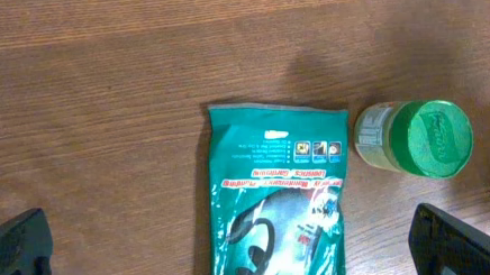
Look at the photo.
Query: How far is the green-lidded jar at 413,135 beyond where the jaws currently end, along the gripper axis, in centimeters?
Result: I'd say 18.5 centimeters.
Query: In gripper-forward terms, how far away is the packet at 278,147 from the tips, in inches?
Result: 8.4 inches ahead.
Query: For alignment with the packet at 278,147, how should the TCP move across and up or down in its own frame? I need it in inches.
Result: The alignment correction needed for the packet at 278,147 in the tool frame is 1.7 inches to the right and 4.7 inches down.
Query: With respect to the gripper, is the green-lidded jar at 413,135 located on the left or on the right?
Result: Should be right.
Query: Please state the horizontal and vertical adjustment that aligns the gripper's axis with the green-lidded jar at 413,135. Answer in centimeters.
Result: You'd move 14.9 centimeters to the right and 8.7 centimeters down.
